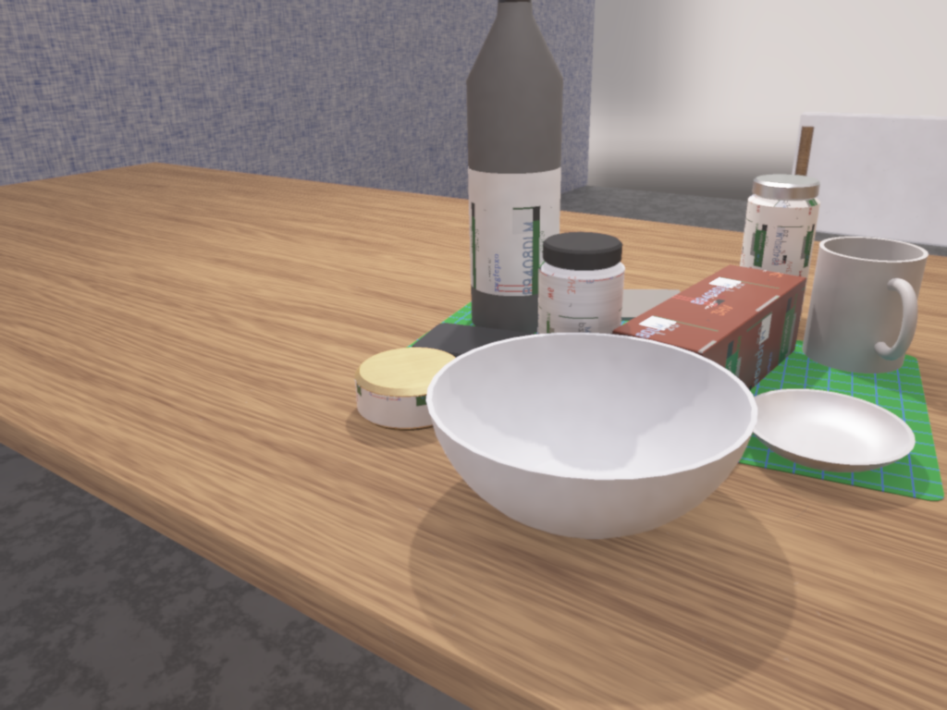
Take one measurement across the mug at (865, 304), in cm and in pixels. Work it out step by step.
Physical size ≈ 8.9 cm
Edges: (811, 295), (917, 313)
Size in pixels = √((917 - 811)² + (313 - 295)²) = 108 px
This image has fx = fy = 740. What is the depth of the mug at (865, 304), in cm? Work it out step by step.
Distance = focal length · physical size / size in pixels = 740 · 8.9 / 108 = 61.0 cm
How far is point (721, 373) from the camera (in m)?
0.465
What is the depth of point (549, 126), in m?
0.656
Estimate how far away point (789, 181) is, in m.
0.681
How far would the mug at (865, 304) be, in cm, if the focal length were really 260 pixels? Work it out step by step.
Distance = focal length · physical size / size in pixels = 260 · 8.9 / 108 = 21.4 cm
